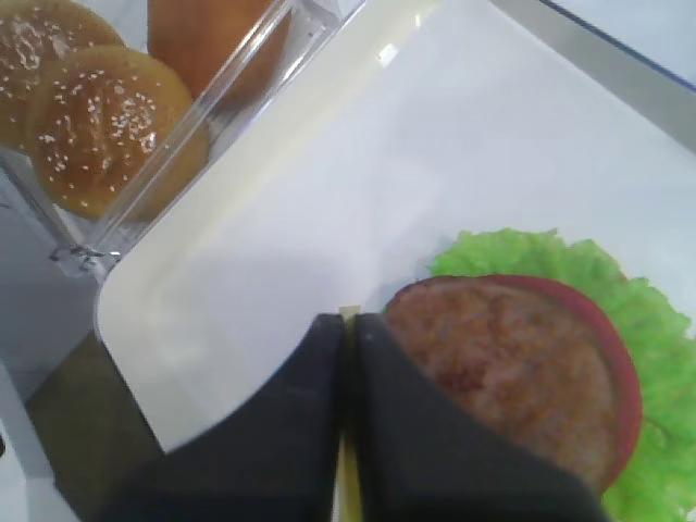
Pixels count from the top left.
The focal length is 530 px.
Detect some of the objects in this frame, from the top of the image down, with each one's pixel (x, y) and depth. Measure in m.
- white cutting board: [422, 123], 0.253 m
- clear plastic container: [79, 245], 0.261 m
- brown burger patty: [521, 363], 0.172 m
- green lettuce leaf: [658, 484], 0.167 m

